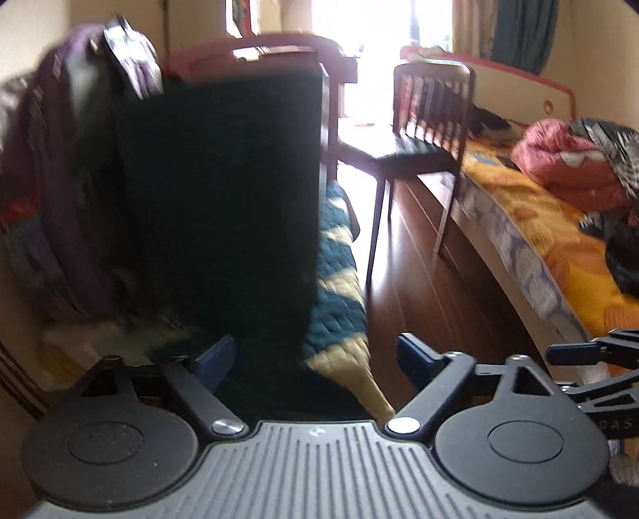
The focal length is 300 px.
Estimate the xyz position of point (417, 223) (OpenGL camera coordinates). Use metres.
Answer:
(0.469, 0.175, -1.391)

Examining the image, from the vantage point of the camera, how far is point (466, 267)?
3.594 ft

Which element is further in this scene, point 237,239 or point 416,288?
point 416,288

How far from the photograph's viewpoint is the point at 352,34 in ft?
5.06

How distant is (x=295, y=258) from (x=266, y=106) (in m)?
0.16

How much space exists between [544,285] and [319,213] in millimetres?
542

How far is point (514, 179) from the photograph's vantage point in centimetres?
79.7

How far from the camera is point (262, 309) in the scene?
343mm

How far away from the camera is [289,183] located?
272mm

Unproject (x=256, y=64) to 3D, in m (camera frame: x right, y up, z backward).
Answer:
(-0.171, 0.540, -0.691)

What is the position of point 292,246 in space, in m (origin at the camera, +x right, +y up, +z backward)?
(-0.028, 0.013, -0.309)

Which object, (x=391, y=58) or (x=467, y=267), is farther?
(x=391, y=58)

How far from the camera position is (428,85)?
39.25 inches

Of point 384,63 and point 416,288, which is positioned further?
point 384,63

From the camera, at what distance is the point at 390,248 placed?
1.22 m

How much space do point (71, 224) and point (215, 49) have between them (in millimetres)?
663

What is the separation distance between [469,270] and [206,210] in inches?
42.25

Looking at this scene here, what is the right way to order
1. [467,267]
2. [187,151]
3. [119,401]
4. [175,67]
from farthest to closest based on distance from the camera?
[467,267] → [175,67] → [187,151] → [119,401]

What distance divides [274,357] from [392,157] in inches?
28.34

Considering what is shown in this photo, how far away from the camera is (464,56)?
1471mm

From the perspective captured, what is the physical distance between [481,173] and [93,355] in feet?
3.60

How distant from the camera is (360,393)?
0.30 m

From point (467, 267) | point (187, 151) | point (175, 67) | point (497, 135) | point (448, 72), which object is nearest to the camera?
point (187, 151)
